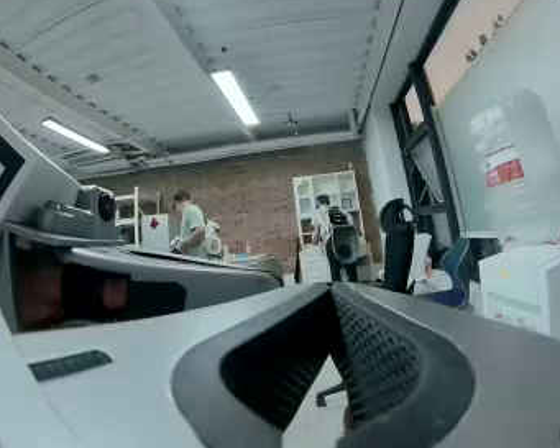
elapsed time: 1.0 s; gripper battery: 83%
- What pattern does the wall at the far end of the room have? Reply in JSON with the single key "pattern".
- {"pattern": "brick"}
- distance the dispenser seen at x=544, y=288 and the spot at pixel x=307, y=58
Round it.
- approx 9 feet
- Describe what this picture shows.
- A wide-angle view from a gripper shows an office-like room with two people standing near a brick wall, a white shelving unit, a large water bottle on a dispenser at the right, and lights on the ceiling.
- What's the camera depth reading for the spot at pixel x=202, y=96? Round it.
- The depth is 10 feet.
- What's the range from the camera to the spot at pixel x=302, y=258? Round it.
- Maybe 12 feet.
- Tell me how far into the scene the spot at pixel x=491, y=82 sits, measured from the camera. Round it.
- Looks like 3 feet.
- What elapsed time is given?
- The elapsed time is 1.0 s.
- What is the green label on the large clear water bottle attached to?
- The bottle's label is red, not green.
